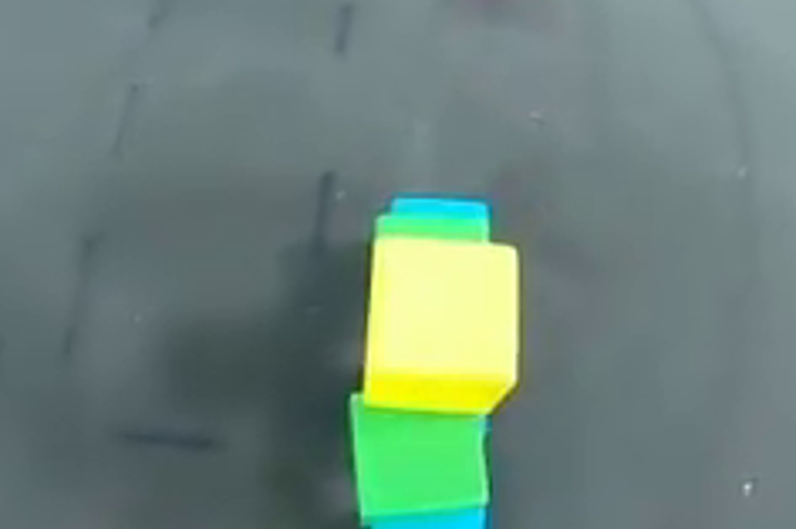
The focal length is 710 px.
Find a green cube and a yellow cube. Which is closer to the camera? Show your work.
Green cube: at (419, 459), depth ≈ 16.5 cm
Yellow cube: at (443, 328), depth ≈ 14.3 cm
Depths: 14.3 < 16.5
Closer: yellow cube
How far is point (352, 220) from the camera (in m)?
0.251
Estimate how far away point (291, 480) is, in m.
0.223
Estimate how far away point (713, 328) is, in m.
0.234
